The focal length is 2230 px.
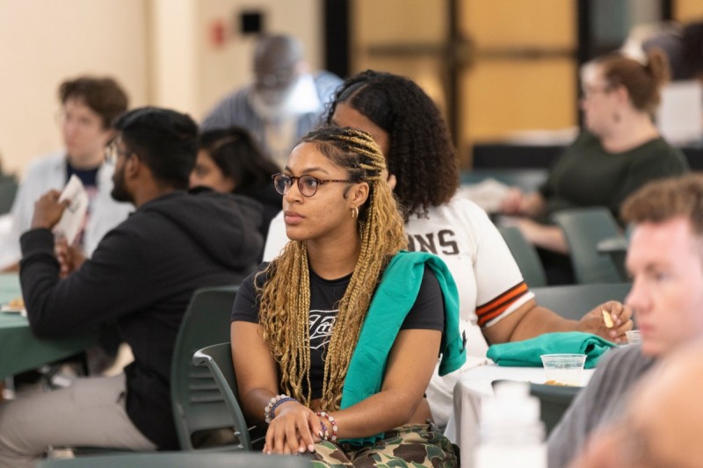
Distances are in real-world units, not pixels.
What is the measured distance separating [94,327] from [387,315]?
183 centimetres

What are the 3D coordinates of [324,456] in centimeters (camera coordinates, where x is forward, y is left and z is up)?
(428, 5, -43)

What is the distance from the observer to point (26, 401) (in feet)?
20.4

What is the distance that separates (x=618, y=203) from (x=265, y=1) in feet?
32.1

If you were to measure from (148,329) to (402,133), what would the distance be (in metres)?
0.98

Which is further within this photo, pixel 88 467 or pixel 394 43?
pixel 394 43

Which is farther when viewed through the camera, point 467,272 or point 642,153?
point 642,153

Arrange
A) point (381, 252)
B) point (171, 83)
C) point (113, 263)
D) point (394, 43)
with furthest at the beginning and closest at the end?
point (394, 43), point (171, 83), point (113, 263), point (381, 252)

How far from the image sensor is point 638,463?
2.09 m

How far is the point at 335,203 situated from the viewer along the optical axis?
4.85 metres

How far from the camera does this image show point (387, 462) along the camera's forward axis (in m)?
4.46

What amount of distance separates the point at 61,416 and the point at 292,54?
6.63 m

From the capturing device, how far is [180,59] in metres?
18.0

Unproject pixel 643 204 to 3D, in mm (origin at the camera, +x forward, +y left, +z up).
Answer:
(3217, -422, 43)

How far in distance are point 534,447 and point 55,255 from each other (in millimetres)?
4170

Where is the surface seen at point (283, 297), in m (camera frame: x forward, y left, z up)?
(4.81, 0.15, -0.14)

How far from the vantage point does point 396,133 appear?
5807 millimetres

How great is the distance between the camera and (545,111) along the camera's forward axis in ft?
76.8

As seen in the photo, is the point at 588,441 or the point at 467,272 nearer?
the point at 588,441

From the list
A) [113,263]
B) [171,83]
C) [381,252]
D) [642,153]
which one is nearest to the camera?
[381,252]

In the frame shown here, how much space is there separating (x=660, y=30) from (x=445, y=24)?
2230mm

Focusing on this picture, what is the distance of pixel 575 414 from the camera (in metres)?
3.48

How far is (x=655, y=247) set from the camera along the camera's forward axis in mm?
3148
